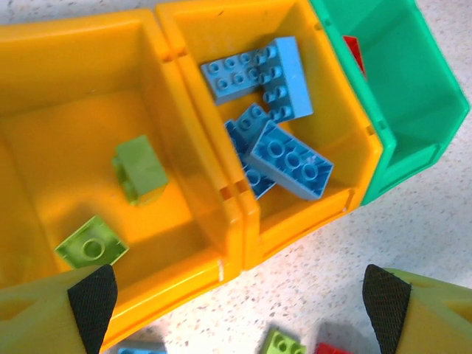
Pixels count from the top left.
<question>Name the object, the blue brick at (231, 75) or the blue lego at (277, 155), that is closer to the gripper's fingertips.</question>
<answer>The blue lego.</answer>
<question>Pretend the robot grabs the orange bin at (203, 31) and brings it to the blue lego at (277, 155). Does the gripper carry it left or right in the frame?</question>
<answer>Right.</answer>
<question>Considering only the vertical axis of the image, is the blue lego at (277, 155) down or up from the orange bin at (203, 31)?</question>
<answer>Down.</answer>
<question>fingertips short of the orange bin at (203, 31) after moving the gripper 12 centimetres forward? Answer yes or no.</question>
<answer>Yes.</answer>
